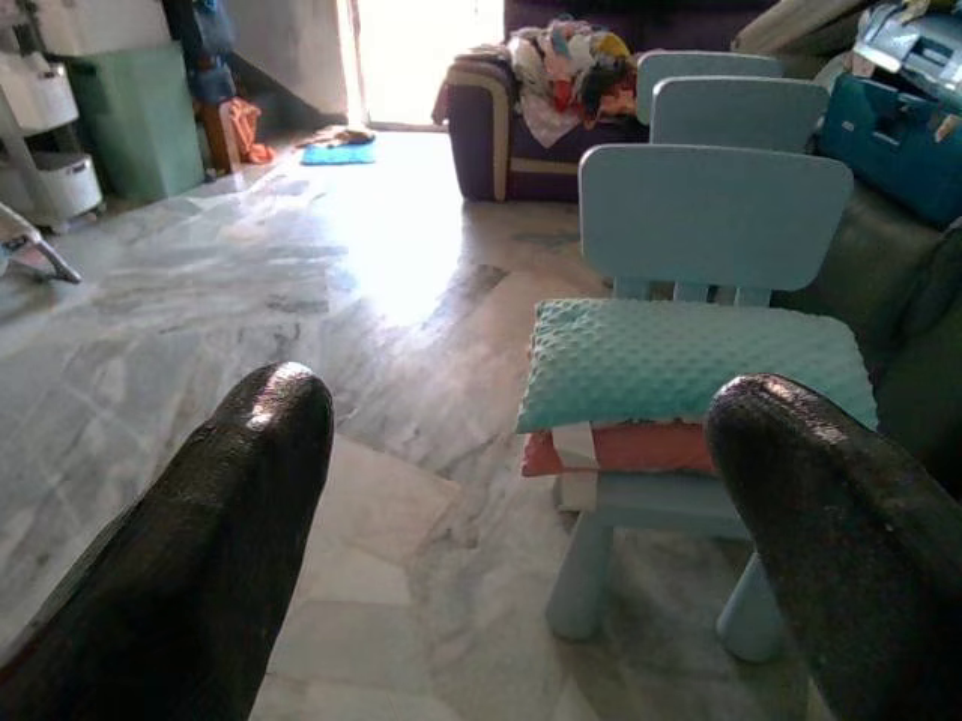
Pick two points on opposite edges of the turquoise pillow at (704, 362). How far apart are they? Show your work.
Actual size: about 41.2 cm
Edges: (533, 365), (862, 361)
Size in pixels = sqrt((862 - 533)^2 + (365 - 361)^2) = 329 px
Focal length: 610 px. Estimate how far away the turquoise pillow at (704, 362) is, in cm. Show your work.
Depth = focal length * actual size / size in pixels = 610 * 41.2 / 329 = 76.4 cm
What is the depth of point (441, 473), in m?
1.20
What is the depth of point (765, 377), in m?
0.10
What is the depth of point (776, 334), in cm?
77.7
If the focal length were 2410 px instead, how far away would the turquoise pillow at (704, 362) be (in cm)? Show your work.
Depth = focal length * actual size / size in pixels = 2410 * 41.2 / 329 = 301.8 cm
